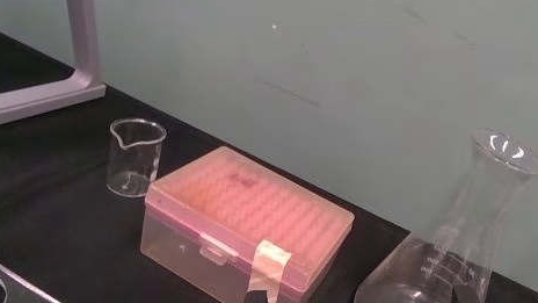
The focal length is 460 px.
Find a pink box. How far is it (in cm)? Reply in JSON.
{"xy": [224, 209], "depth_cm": 28.9}
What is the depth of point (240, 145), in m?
0.782
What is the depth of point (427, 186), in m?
0.691
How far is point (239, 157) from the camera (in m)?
0.343
